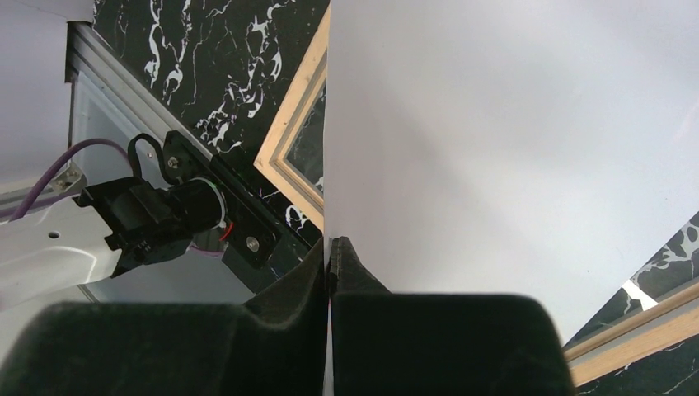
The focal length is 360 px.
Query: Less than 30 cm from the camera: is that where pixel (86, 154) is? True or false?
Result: False
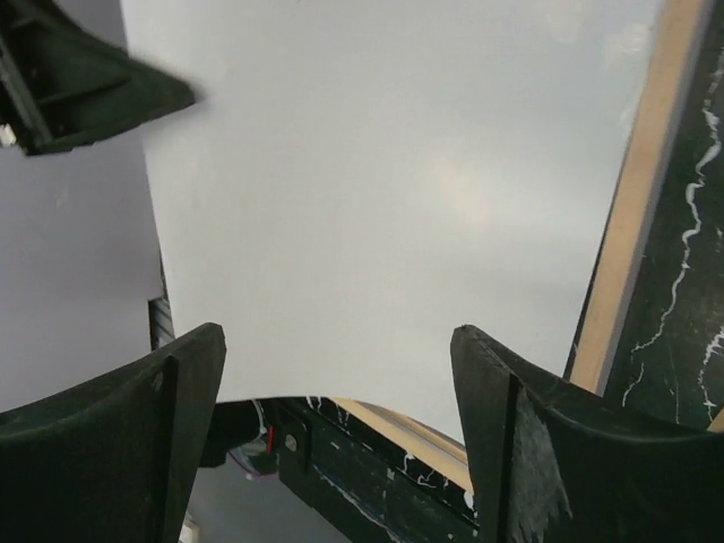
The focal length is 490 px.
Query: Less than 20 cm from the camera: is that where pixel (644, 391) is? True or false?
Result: False
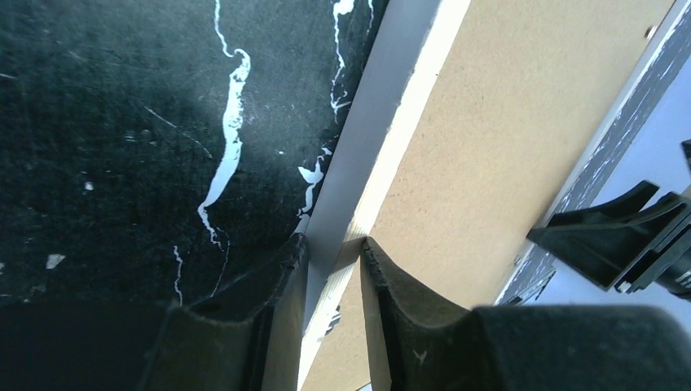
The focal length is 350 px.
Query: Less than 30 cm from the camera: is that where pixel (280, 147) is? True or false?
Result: True
